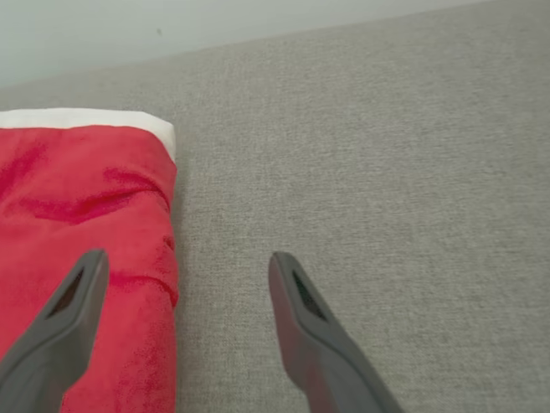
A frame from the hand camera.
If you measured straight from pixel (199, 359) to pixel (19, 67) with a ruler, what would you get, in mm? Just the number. 655
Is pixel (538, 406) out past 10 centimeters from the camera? yep
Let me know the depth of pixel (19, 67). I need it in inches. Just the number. 24.0
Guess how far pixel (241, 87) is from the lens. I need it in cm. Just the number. 29.7
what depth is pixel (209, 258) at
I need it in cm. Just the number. 20.1
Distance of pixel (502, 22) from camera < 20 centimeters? nope
